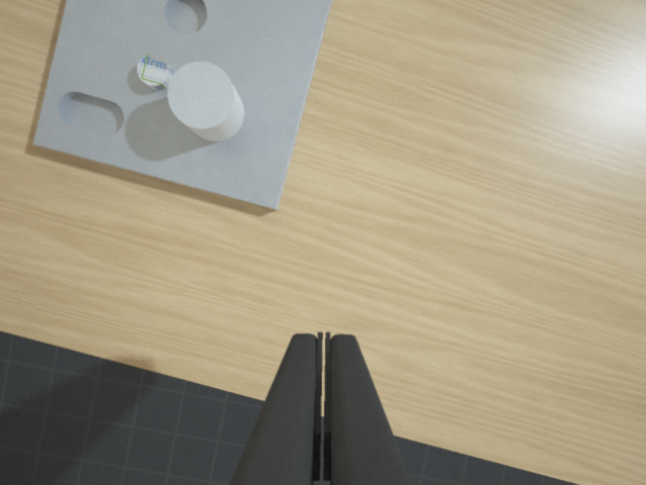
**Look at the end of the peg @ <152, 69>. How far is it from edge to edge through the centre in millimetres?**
12

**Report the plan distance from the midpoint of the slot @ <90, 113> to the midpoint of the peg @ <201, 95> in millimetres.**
51

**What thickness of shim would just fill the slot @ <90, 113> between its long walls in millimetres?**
14

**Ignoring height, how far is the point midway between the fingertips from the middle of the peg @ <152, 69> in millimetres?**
116

